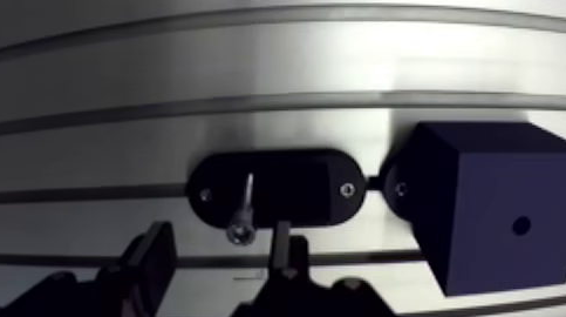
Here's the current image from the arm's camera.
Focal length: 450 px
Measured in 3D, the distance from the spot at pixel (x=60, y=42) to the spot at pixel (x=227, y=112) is 12.0 centimetres.
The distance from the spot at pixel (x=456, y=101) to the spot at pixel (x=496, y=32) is 5.0 centimetres.
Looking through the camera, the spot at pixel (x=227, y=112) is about 26.0 centimetres away.
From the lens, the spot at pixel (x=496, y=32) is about 23.6 centimetres away.
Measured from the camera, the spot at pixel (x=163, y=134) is 26.2 centimetres away.
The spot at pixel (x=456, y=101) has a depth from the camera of 25.5 centimetres.
